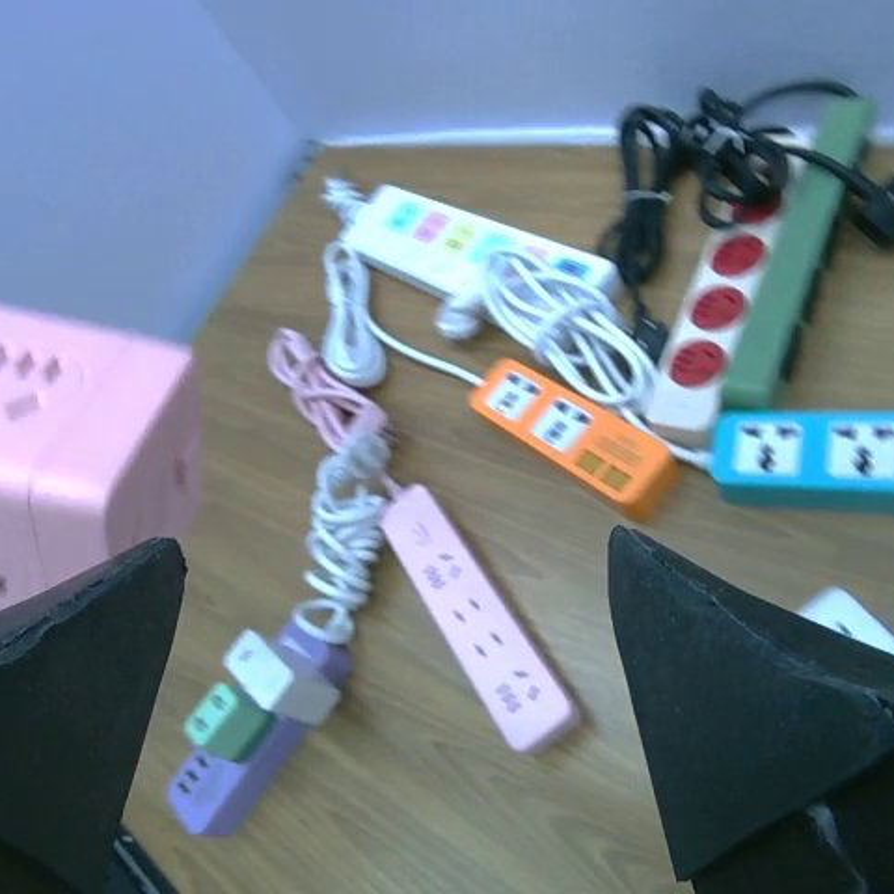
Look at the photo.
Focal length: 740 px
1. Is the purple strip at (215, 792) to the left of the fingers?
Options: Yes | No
Yes
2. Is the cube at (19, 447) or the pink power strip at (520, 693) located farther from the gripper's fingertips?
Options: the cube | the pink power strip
the pink power strip
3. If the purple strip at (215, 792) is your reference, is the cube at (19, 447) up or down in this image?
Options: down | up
up
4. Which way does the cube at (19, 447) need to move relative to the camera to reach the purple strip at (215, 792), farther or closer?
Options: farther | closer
farther
